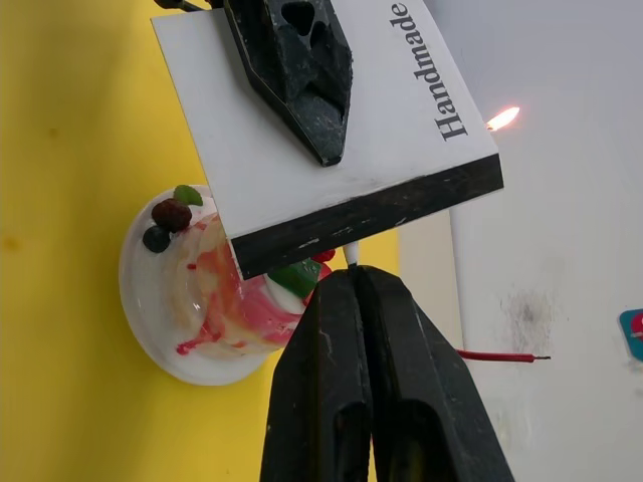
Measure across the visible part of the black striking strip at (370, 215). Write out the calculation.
Actual span ≈ 1.1 cm
Endpoints: (363, 196), (376, 233)
Apparent span = √((376 − 363)² + (233 − 196)²) = 39 px
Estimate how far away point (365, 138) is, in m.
0.11
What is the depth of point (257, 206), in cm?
9.9
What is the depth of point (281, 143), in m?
0.11
